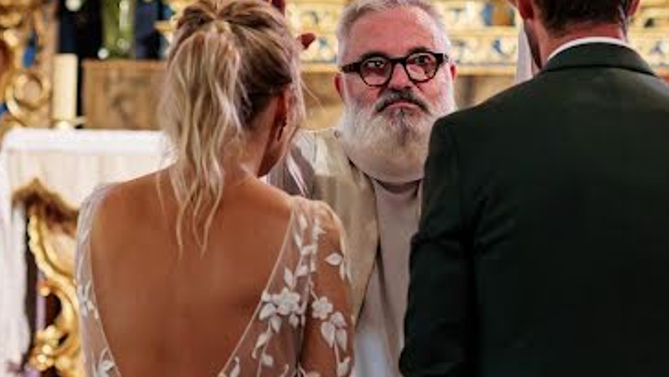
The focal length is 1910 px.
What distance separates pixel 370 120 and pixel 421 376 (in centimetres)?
85

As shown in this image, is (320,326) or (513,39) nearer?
(320,326)

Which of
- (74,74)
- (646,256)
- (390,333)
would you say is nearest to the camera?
(646,256)

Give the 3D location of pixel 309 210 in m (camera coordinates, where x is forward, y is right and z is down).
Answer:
(2.44, -0.03, 0.03)

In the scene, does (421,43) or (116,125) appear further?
(116,125)

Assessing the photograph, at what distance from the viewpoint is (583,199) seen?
2.10 metres

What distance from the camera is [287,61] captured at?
2.47 meters

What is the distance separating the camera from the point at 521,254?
210cm

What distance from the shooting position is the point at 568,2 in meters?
2.18

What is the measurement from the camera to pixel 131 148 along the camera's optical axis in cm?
586

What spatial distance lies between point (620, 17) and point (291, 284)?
0.54m

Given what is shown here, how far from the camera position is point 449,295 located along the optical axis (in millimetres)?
2129

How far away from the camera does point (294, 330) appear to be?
2.42m

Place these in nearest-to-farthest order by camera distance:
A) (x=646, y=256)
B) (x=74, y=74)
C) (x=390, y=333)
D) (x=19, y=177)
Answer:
(x=646, y=256) < (x=390, y=333) < (x=19, y=177) < (x=74, y=74)

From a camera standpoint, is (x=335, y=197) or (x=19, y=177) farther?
(x=19, y=177)

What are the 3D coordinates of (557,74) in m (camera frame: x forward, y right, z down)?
(2.16, 0.25, -0.13)

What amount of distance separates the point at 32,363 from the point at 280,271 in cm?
338

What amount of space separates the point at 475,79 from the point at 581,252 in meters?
5.43

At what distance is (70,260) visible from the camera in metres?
5.77

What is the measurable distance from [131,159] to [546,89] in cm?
379

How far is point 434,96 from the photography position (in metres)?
2.95

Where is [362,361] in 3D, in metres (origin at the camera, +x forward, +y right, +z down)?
(2.92, 0.04, 0.26)

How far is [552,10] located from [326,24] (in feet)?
18.1
